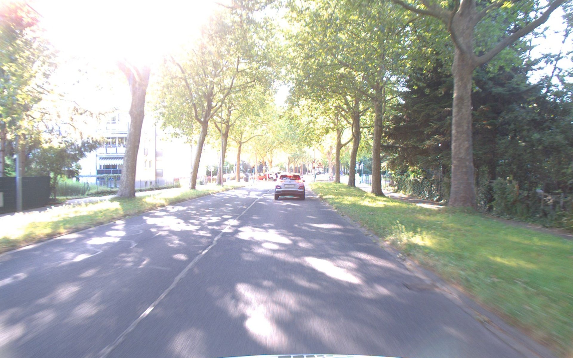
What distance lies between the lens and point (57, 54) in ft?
57.6

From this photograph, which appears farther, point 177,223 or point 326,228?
point 177,223

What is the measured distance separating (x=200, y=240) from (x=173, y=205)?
11.7 m

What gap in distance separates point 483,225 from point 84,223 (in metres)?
10.5

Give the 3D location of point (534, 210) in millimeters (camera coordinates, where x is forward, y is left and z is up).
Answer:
(21762, -11008, -1493)

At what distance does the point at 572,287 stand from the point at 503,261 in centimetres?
153

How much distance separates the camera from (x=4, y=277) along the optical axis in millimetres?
6914

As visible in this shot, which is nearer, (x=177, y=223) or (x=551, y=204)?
(x=177, y=223)

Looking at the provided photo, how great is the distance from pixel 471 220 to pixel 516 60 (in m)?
12.4

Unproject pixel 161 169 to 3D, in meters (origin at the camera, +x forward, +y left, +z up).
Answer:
(68.08, 18.30, 0.86)

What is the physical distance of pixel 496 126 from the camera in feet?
91.7

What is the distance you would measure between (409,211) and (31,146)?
22.4 metres

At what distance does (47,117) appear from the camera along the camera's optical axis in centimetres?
2882

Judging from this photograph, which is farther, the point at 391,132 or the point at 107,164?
the point at 107,164

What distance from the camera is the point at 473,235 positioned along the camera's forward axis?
33.0 feet

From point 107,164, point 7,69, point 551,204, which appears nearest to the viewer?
point 7,69

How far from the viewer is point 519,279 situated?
20.4 feet

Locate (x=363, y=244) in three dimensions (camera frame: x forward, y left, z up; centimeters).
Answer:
(1044, -158, -141)

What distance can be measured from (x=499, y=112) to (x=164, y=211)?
20023 millimetres

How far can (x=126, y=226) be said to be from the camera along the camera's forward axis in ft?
44.5

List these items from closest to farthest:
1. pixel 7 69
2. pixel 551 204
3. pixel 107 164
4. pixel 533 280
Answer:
pixel 533 280
pixel 7 69
pixel 551 204
pixel 107 164

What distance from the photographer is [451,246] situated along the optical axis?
8715 mm

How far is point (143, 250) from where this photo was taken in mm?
9369
